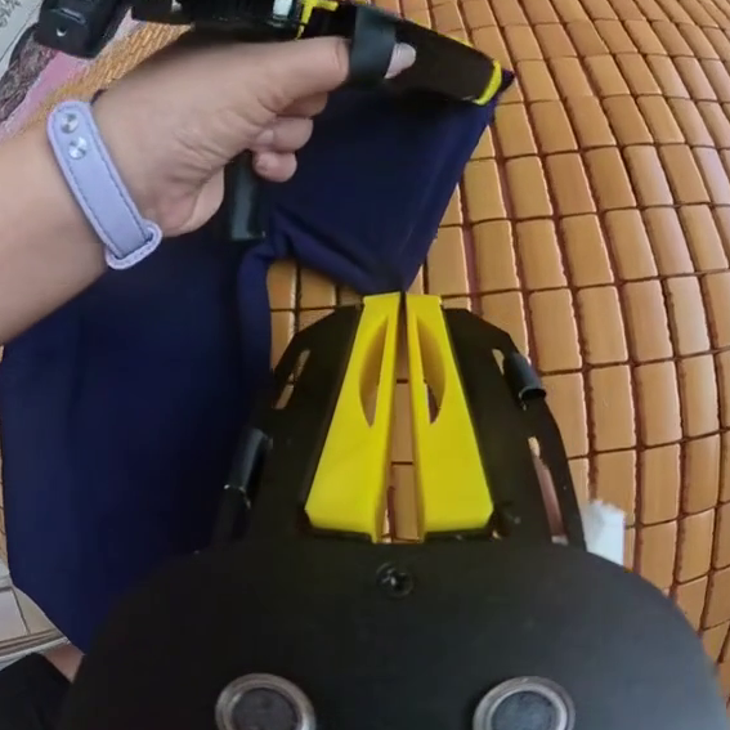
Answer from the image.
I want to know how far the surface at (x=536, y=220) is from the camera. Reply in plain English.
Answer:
Seen from the camera, the surface at (x=536, y=220) lies at a depth of 17.8 centimetres.
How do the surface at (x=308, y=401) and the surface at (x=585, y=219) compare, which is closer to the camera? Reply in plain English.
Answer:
Comparing how far the surface at (x=308, y=401) and the surface at (x=585, y=219) are from the camera, the nearer is the surface at (x=308, y=401).
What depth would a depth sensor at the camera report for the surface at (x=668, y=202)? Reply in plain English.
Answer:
From where the picture was taken, the surface at (x=668, y=202) is about 14.9 centimetres away.
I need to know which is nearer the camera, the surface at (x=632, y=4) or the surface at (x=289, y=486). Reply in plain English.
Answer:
Of the surface at (x=632, y=4) and the surface at (x=289, y=486), the lower depth value goes to the surface at (x=289, y=486).
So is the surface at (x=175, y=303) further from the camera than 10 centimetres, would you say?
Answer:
yes
